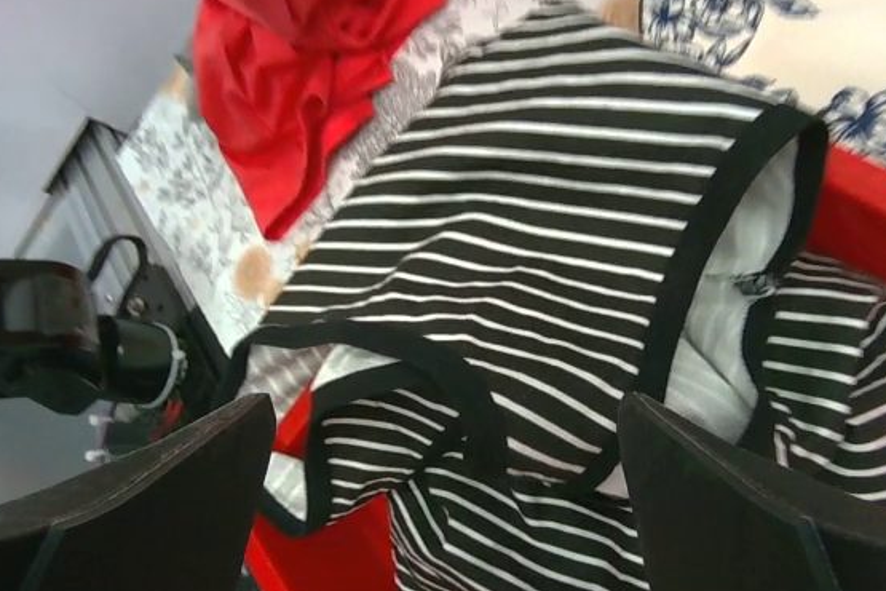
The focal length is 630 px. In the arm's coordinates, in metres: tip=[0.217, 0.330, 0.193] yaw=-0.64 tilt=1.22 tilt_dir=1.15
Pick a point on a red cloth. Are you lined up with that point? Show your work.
Red cloth: at (305, 18)
Going straight down, the gripper lands at: (520, 428)
Gap right in the picture ≈ -0.169 m
Gap up in the picture ≈ 0.278 m
Picture right, in the arm's axes = (cos(yaw), sin(yaw)) = (cos(-0.64), sin(-0.64)) = (0.802, -0.597)
Picture up, in the arm's axes = (-sin(yaw), cos(yaw)) = (0.597, 0.802)
Move = gap right × picture right + gap up × picture up = -0.169 × (0.802, -0.597) + 0.278 × (0.597, 0.802) = (0.030, 0.324) m
Goal = tip + move = (0.217, 0.330) + (0.030, 0.324) = (0.247, 0.654) m
Distance to move = √(0.030² + 0.324²) = 0.325 m
Lined up (within 0.02 m)? 0.325 ≥ 0.02, so no
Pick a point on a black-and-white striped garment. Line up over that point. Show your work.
Black-and-white striped garment: at (506, 280)
Going straight down, the gripper lands at: (520, 428)
Gap right in the picture ≈ -0.010 m
Gap up in the picture ≈ 0.054 m
Picture right, in the arm's axes = (cos(yaw), sin(yaw)) = (cos(-0.64), sin(-0.64)) = (0.802, -0.597)
Picture up, in the arm's axes = (-sin(yaw), cos(yaw)) = (0.597, 0.802)
Move = gap right × picture right + gap up × picture up = -0.010 × (0.802, -0.597) + 0.054 × (0.597, 0.802) = (0.024, 0.049) m
Goal = tip + move = (0.217, 0.330) + (0.024, 0.049) = (0.241, 0.379) m
Distance to move = √(0.024² + 0.049²) = 0.055 m
Lined up to begin with (within 0.02 m)? 0.055 ≥ 0.02, so no
